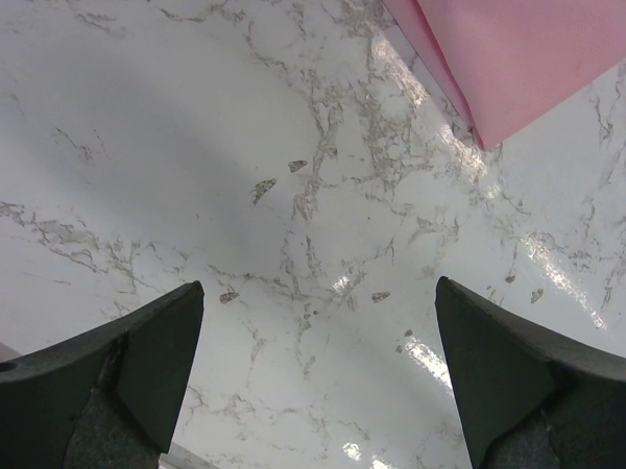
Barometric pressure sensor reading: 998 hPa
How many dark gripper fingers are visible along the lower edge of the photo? Two
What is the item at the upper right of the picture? A folded pink cloth-like item
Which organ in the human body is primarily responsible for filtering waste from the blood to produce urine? The kidney
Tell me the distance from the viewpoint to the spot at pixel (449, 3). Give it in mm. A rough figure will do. Roughly 181 mm
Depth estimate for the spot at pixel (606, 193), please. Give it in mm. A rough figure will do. Roughly 236 mm
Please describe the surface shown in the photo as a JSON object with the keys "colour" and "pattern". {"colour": "white", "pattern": "grey marbled veining"}
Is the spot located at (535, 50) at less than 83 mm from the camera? Nope
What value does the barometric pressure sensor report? The barometric pressure sensor reports 998 hPa.
